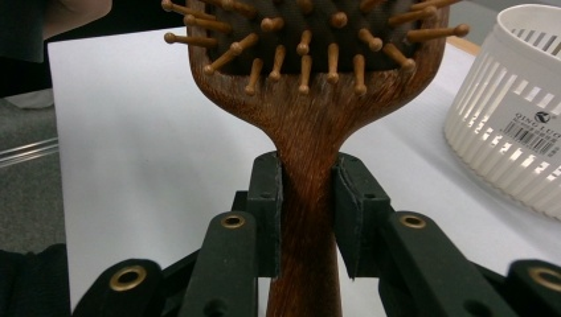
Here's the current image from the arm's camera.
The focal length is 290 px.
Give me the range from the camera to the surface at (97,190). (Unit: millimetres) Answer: 202 millimeters.
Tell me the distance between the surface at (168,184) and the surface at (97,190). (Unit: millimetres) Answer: 49 millimeters.
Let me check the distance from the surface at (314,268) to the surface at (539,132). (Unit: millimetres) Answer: 193 millimeters.
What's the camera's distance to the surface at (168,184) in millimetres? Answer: 210 millimeters.
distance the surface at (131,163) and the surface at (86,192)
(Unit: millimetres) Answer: 36 millimeters.
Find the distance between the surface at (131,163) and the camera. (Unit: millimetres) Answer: 222 millimeters.
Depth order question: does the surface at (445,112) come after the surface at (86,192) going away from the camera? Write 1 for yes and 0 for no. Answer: 1
